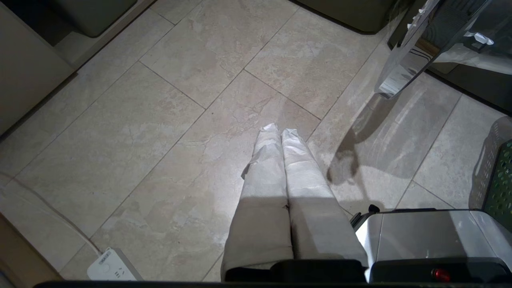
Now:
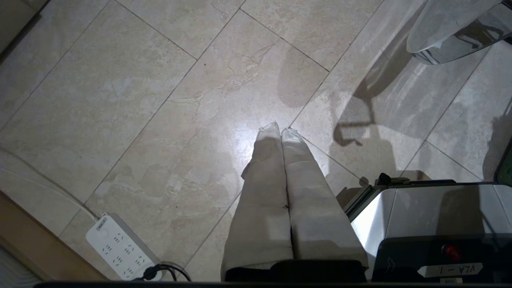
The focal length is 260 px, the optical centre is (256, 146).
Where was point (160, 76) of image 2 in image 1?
[172, 122]
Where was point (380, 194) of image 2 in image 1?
[368, 219]
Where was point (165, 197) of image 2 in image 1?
[169, 232]
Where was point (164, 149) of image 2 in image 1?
[171, 187]
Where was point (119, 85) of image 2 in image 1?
[136, 129]
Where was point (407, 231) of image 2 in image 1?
[396, 255]
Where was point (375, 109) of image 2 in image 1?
[363, 152]
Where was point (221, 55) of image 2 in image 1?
[226, 105]
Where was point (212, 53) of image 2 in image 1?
[219, 104]
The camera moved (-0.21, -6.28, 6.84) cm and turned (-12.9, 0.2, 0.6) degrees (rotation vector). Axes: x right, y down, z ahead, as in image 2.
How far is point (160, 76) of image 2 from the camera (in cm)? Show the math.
Same point in image 1: (172, 122)
Lens distortion: small
Corrected for the turn = (172, 122) rotated by (12.9, -0.2, -0.6) degrees = (166, 62)
Parallax in y = 62 − 76 = -14 px
Pixels from centre = 62 − 146 = -84 px
Depth = (focal length × move down − pixels from centre × move ahead) ÷ parallax = (260 × (-6.28) − (-84) × 6.84) ÷ (-14) = (-1632.8 − (-574.56)) ÷ (-14) = -1058.24 ÷ (-14) = 75.6 cm
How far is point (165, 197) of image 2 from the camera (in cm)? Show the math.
Same point in image 1: (169, 232)
Lens distortion: small
Corrected for the turn = (169, 232) rotated by (12.9, -0.2, -0.6) degrees = (173, 172)
Parallax in y = 172 − 197 = -25 px
Pixels from centre = 172 − 146 = 26 px
Depth = (focal length × move down − pixels from centre × move ahead) ÷ parallax = (260 × (-6.28) − 26 × 6.84) ÷ (-25) = (-1632.8 − 177.84) ÷ (-25) = -1810.64 ÷ (-25) = 72.4 cm
